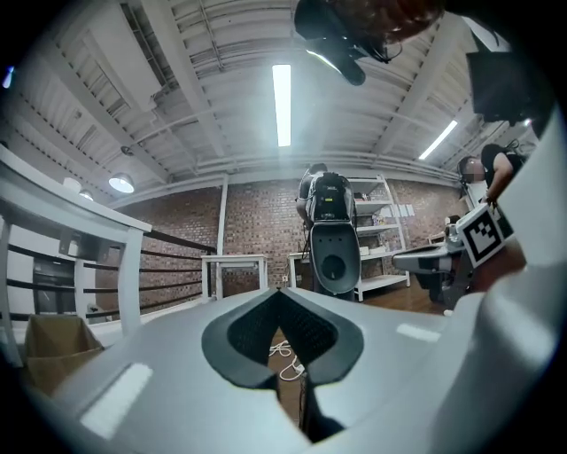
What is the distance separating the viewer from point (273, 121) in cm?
225.2

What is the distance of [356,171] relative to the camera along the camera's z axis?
121.25 inches

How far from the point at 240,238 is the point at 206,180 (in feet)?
5.990

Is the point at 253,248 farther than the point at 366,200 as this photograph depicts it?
Yes

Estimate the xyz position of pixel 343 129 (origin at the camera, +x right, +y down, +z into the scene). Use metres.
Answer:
(1.293, -2.116, 2.399)

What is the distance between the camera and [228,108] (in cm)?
188.6

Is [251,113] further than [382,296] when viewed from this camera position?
Yes

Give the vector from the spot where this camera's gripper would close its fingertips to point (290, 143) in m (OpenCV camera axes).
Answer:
(0.097, -1.439, 1.916)

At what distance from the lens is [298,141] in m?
2.693

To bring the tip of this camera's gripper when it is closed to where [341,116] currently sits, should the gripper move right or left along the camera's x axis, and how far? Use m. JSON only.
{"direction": "right", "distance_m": 1.151}

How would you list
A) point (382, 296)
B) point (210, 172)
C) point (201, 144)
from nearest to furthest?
point (382, 296) → point (201, 144) → point (210, 172)

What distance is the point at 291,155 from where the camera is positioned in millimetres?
2790

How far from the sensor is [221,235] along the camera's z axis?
8.355ft

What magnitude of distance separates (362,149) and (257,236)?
133.86 inches

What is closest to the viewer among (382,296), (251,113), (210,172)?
(382,296)

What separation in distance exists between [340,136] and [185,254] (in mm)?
4423

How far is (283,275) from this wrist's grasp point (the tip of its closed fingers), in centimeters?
248.1

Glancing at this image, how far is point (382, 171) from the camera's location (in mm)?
3065

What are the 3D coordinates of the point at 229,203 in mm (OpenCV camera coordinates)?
(-1221, -512, 2887)

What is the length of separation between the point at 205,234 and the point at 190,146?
209.6 centimetres

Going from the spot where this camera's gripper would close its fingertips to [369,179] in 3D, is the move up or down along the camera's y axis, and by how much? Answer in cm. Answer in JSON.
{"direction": "up", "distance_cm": 95.7}

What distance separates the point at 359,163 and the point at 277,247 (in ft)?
9.310

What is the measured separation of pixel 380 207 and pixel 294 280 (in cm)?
217.4

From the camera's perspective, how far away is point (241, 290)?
7.760ft

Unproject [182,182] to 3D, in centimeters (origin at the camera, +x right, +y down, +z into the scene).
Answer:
(-268.4, -117.0, 298.0)

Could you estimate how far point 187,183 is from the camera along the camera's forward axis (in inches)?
121.30

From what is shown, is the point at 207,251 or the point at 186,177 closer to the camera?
the point at 207,251
